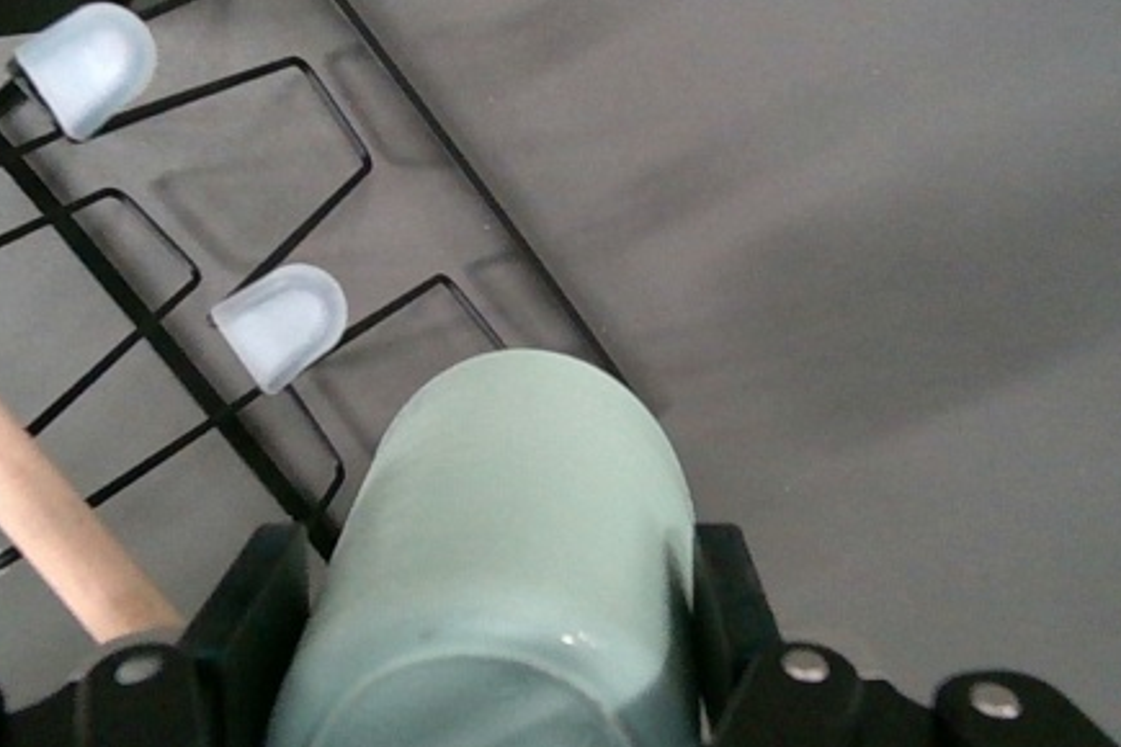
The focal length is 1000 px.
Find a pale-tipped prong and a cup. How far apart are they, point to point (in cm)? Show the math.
Pale-tipped prong: pixel (282, 325), depth ≈ 19.7 cm
Cup: pixel (498, 567), depth ≈ 12.6 cm
Offset across the image ≈ 5.2 cm
Depth offset = 19.7 - 12.6 = 7.1 cm
Total distance = √(offset across the image² + depth offset²) = √(5.2² + 7.1²) = 8.8 cm
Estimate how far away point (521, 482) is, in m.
0.150
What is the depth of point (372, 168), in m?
0.346
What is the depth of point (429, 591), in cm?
12.3
